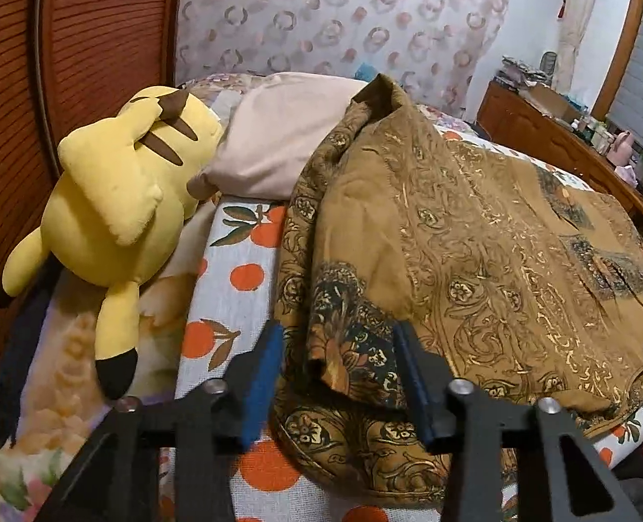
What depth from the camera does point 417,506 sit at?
0.301ft

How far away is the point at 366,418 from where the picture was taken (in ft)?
0.370

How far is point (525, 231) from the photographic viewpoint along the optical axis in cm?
23.7

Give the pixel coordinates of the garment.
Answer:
[470, 269]

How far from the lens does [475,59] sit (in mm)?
1627

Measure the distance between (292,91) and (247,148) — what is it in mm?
119

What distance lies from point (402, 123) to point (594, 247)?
27.6 cm

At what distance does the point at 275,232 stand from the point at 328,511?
159 mm

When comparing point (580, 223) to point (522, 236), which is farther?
point (580, 223)

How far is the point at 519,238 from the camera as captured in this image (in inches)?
8.79

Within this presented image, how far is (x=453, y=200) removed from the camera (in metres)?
0.220

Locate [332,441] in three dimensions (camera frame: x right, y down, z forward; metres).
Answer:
(0.003, 0.072, 0.107)

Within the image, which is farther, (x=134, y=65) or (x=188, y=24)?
(x=188, y=24)

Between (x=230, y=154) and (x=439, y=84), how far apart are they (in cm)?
217.9

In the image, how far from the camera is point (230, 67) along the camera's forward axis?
167.2cm

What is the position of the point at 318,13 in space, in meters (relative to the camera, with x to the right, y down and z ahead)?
(-0.044, -1.541, 1.454)

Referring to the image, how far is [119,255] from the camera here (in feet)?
1.064

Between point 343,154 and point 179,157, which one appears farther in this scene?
point 179,157

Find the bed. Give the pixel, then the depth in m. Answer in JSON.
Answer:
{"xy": [227, 288], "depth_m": 0.157}
